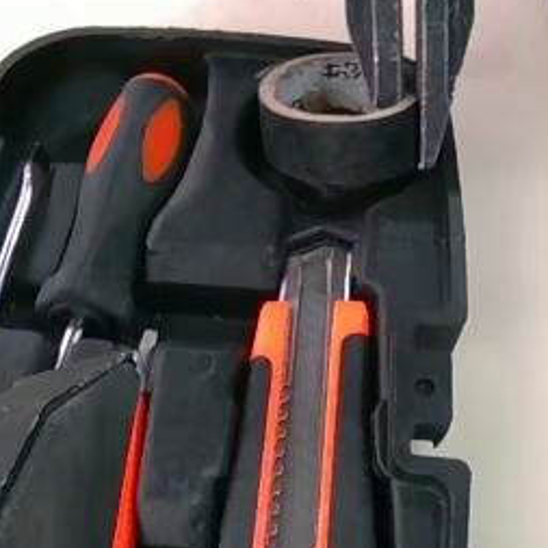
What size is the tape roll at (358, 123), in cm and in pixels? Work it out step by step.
Physical span ≈ 4.3 cm
Edges: (262, 133), (417, 117)
Span in pixels = sqrt((417 - 262)^2 + (133 - 117)^2) = 156 px
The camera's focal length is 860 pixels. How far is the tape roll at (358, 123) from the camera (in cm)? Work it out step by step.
Distance from the camera = focal length * physical span / span in pixels = 860 * 4.3 / 156 = 23.7 cm
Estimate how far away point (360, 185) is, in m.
0.238
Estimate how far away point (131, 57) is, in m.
0.270
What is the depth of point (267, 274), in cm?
22.5
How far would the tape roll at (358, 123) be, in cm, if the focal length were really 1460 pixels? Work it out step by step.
Distance from the camera = focal length * physical span / span in pixels = 1460 * 4.3 / 156 = 40.2 cm
